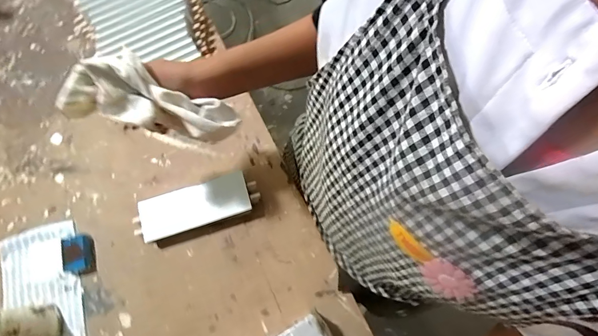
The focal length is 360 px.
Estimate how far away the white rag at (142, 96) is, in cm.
43.2
